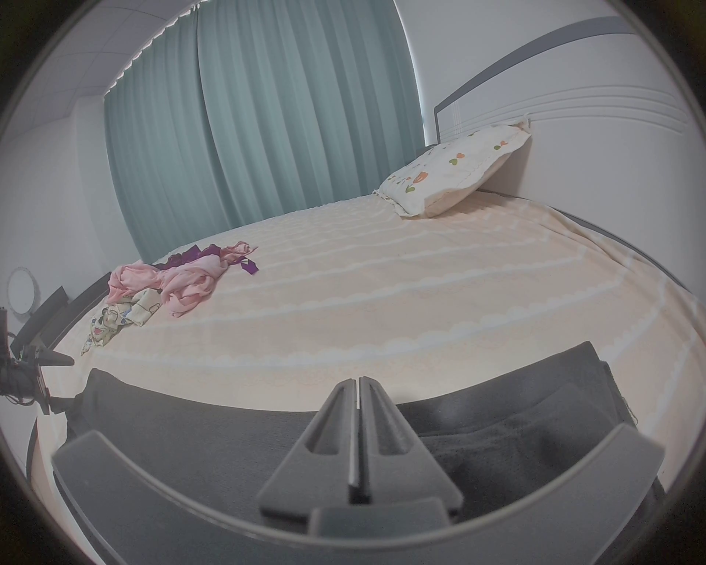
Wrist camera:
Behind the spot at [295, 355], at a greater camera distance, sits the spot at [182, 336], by 5.1 cm.
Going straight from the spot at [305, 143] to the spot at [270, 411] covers 151.8 cm.
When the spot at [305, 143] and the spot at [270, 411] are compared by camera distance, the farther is the spot at [305, 143].
